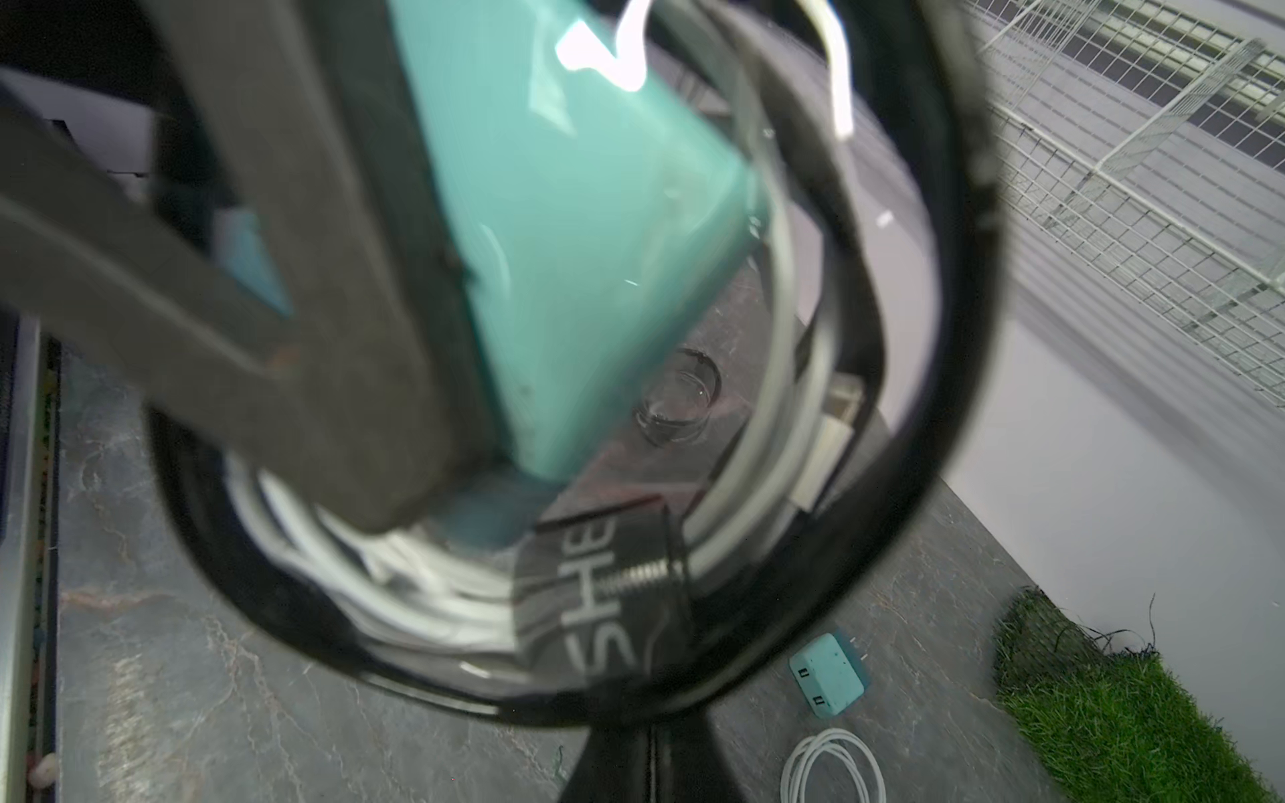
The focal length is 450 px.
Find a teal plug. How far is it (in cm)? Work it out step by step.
Location: (827, 670)
Edges: (801, 691), (859, 657)
Apparent size = √((859 − 801)² + (691 − 657)²) = 67 px
True size ≈ 5.1 cm
Depth = focal length × true size ÷ apparent size = 450 × 5.1 ÷ 67 = 34.3 cm
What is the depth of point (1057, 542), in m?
0.480
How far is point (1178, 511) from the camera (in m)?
0.406
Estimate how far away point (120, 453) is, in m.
0.288
